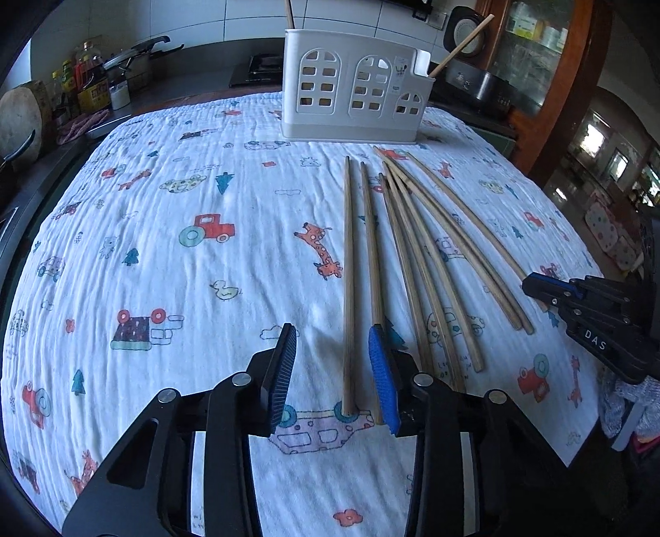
depth of the spot at column 388, row 317 (inches)	6.1
the spot at column 360, row 261 depth (from camera) (inches)	7.1
the spot at column 375, row 478 depth from viewpoint (inches)	3.8
